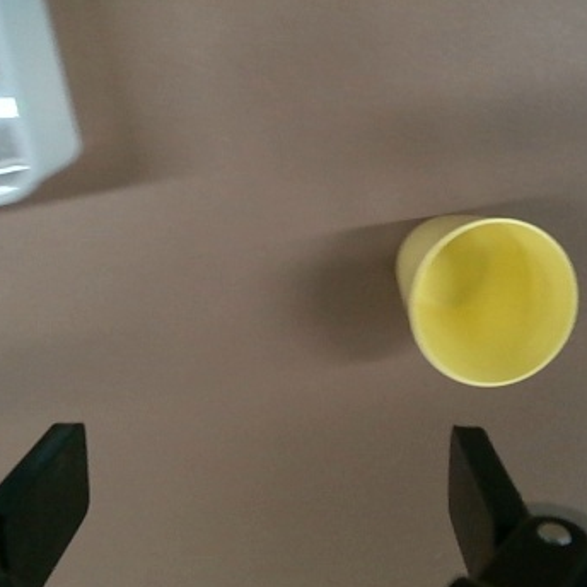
Say the cup is blown rightward. Does it drift toward the edge or the middle of the image? Format: JSON Answer: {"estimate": "the edge"}
Ignoring the half of the frame that the cup is missing from, which half remains to look at, left or right? Format: JSON Answer: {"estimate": "right"}
